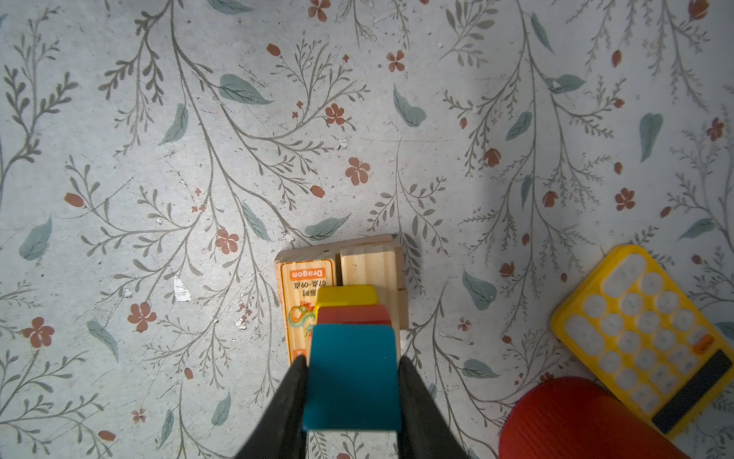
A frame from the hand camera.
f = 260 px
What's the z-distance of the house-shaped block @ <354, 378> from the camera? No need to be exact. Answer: 8 cm
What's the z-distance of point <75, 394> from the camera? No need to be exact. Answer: 17 cm
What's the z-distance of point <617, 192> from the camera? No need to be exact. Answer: 19 cm
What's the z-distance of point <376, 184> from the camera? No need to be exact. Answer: 17 cm
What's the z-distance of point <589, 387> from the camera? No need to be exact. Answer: 20 cm
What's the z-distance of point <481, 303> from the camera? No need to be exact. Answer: 19 cm
